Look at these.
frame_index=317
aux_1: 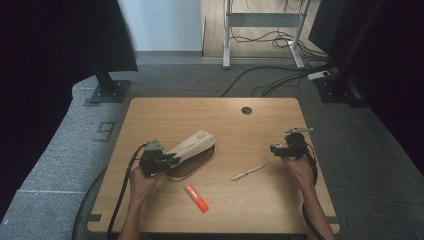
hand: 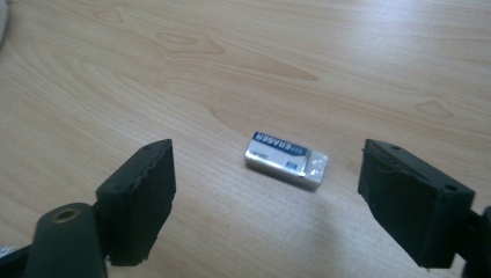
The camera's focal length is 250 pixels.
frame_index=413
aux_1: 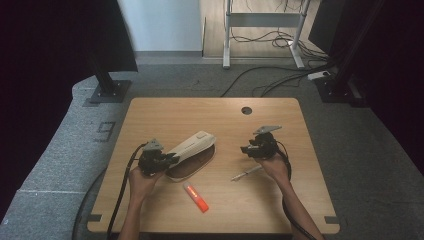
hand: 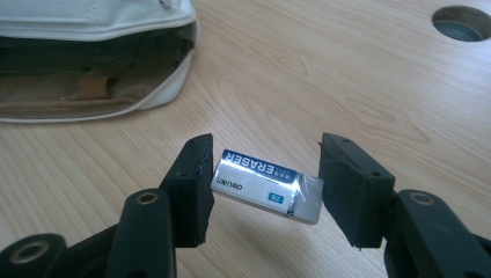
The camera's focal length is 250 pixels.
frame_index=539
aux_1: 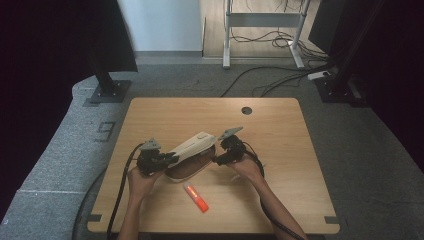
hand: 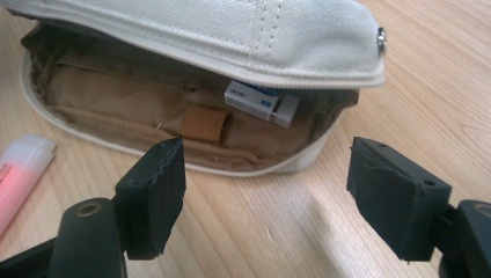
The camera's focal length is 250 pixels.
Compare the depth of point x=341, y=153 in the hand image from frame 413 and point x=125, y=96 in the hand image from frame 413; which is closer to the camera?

Point x=341, y=153 in the hand image from frame 413

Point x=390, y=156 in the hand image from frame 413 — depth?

16.7 cm

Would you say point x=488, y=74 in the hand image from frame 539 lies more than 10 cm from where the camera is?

Yes

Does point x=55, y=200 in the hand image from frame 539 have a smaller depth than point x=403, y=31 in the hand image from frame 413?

Yes

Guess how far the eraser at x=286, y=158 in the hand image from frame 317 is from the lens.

13.6 cm

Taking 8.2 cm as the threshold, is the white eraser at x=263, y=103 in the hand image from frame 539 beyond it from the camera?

Yes

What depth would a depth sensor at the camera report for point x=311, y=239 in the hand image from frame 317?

12.8 cm

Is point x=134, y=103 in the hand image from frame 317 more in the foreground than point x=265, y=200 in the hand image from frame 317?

No

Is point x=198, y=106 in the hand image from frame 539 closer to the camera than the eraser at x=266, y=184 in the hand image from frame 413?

No

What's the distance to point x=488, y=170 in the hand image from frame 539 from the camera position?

14.1 cm

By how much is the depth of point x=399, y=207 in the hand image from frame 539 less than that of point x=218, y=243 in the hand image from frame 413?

7.7 cm

